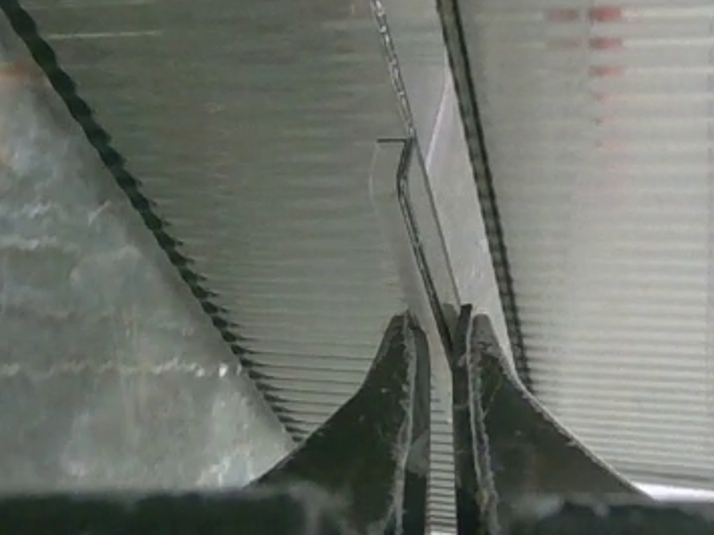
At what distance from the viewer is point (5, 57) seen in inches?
4.96

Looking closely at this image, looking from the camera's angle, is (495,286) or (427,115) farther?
(495,286)

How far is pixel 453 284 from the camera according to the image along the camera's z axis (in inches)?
5.75

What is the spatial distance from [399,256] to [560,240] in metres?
0.033

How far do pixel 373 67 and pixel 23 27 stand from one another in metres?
0.050

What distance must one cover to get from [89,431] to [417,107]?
76 mm

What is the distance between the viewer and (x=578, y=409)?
0.645 ft

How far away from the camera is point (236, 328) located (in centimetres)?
18.4

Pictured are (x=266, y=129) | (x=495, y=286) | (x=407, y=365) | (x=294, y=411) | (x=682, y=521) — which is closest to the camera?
(x=682, y=521)

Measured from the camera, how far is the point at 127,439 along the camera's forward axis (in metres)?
0.159

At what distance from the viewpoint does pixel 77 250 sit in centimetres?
14.3

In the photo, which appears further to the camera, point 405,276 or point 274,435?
point 274,435

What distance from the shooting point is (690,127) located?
0.126 metres

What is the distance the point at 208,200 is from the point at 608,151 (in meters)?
0.068

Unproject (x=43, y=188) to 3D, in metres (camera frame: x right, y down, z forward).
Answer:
(-0.046, -0.012, 0.134)

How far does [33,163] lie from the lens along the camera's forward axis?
132 mm

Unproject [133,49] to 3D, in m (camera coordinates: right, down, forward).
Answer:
(-0.032, -0.032, 0.129)

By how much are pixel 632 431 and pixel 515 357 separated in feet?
0.140

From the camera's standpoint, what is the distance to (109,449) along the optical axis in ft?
0.505

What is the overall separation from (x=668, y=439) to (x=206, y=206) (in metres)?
0.120

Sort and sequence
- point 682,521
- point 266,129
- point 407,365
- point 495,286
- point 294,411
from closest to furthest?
point 682,521
point 407,365
point 266,129
point 495,286
point 294,411

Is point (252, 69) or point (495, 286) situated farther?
point (495, 286)

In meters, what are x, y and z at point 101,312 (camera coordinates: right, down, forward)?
(-0.042, 0.007, 0.150)
